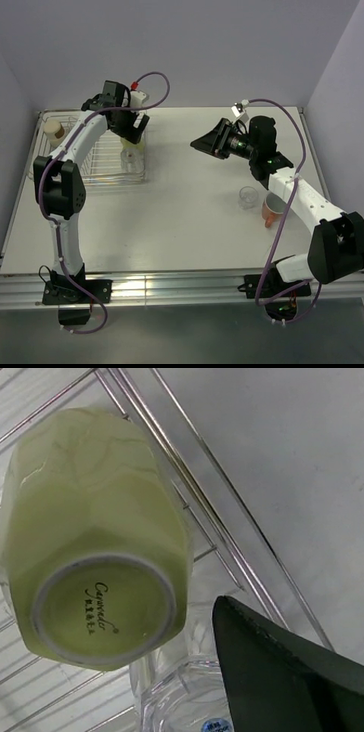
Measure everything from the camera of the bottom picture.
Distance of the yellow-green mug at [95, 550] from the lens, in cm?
approximately 12.7 cm

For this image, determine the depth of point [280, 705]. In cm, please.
approximately 9.4 cm

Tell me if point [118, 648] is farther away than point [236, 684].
yes

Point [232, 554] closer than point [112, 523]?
no

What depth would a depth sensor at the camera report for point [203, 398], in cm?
approximately 25.3 cm

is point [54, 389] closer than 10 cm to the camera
no

